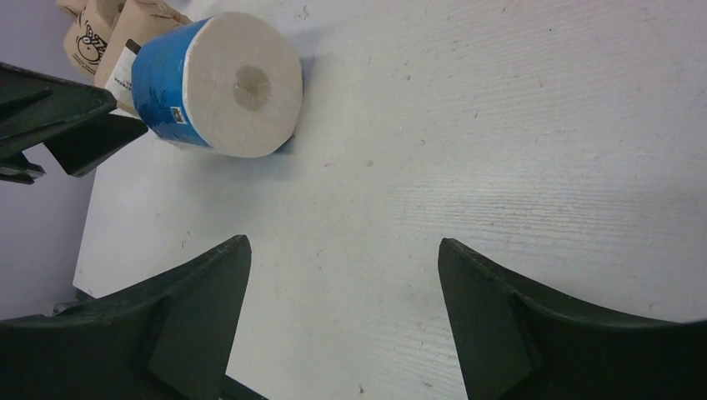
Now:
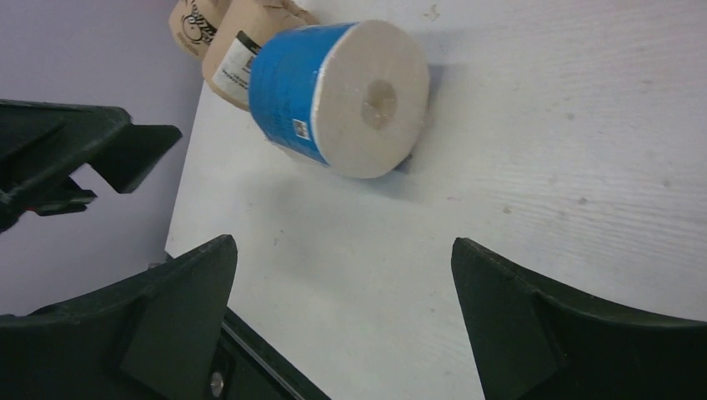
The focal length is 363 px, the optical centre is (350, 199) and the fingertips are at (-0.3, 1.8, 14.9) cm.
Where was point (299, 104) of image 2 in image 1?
[172, 92]
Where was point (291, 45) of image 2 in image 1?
[163, 41]
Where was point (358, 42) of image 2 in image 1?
[219, 31]
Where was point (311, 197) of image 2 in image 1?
[213, 196]
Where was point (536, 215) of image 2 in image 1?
[393, 163]
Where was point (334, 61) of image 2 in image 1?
[197, 47]
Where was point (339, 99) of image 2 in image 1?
[208, 83]
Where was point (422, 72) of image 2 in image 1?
[291, 59]
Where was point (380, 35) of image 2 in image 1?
[241, 25]
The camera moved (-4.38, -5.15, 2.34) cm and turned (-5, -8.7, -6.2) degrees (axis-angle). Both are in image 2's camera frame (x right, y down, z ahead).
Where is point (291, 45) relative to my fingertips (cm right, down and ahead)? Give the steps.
In image 1: (163, 41)
Lens distortion: small
Corrected for the turn = (163, 41) rotated by (5, 8.7, 6.2) degrees = (241, -4)
Parallax in x = 241 - 291 = -50 px
Pixels from centre = 241 - 350 = -109 px
Depth = (focal length * move right - pixels from centre * move ahead) / parallax = (363 * (-4.38) - (-109) * 2.34) / (-50) = (-1589.94 - (-255.06)) / (-50) = -1334.88 / (-50) = 26.7 cm
Right of the camera = (x - centre x) * depth / focal length = (291 - 350) * 26.7 / 363 = -4.3 cm
Down from the camera = (y - centre y) * depth / focal length = (45 - 199) * 26.7 / 363 = -11.3 cm
Offset = (right, down, depth) - fingertips = (-4.3, -11.3, 26.7) - (-0.3, 1.8, 14.9) = (-4.0, -13.1, 11.8) cm
Between the fingers? no
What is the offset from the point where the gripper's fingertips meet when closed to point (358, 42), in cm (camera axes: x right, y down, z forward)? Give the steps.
In image 1: (219, 31)
Lens distortion: small
Corrected for the turn = (219, 31) rotated by (5, 8.7, 6.2) degrees = (294, -12)
Parallax in x = 294 - 358 = -64 px
Pixels from centre = 294 - 350 = -56 px
Depth = (focal length * move right - pixels from centre * move ahead) / parallax = (363 * (-4.38) - (-56) * 2.34) / (-64) = (-1589.94 - (-131.04)) / (-64) = -1458.9 / (-64) = 22.8 cm
Right of the camera = (x - centre x) * depth / focal length = (358 - 350) * 22.8 / 363 = 0.5 cm
Down from the camera = (y - centre y) * depth / focal length = (42 - 199) * 22.8 / 363 = -9.9 cm
Offset = (right, down, depth) - fingertips = (0.5, -9.9, 22.8) - (-0.3, 1.8, 14.9) = (0.8, -11.7, 7.9) cm
Between the fingers? no
